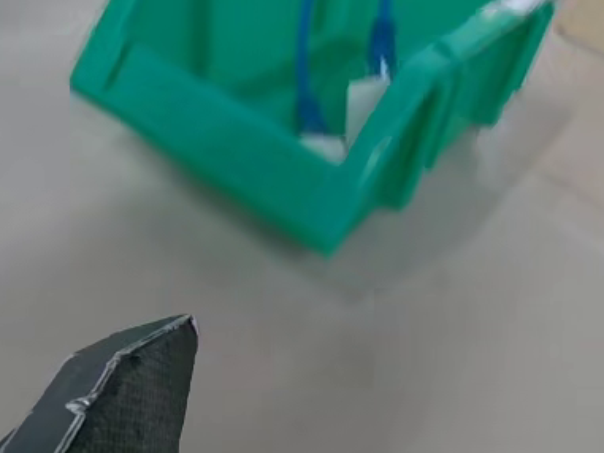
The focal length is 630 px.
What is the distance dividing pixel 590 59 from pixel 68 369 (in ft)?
1.375

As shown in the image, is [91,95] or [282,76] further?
[282,76]

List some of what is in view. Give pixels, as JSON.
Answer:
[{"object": "white coupler", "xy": [362, 110]}]

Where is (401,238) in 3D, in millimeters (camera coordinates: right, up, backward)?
(40, -5, -245)

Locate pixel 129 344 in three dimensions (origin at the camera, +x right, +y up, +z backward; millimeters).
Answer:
(-22, -15, -82)

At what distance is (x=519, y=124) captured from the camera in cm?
32.9

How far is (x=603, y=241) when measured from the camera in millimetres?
263

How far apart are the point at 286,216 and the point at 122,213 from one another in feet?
0.217

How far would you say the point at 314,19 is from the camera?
0.962 ft

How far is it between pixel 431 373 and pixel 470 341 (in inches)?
0.85

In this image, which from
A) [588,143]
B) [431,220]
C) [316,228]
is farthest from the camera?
[588,143]

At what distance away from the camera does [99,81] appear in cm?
21.9

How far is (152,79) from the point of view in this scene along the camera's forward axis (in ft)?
0.712

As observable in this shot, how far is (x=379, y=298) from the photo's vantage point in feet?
0.718

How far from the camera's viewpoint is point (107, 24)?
21.7 centimetres

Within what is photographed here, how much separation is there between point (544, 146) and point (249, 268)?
7.17 inches

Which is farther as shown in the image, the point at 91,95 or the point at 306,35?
the point at 306,35

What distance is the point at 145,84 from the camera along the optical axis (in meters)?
0.218
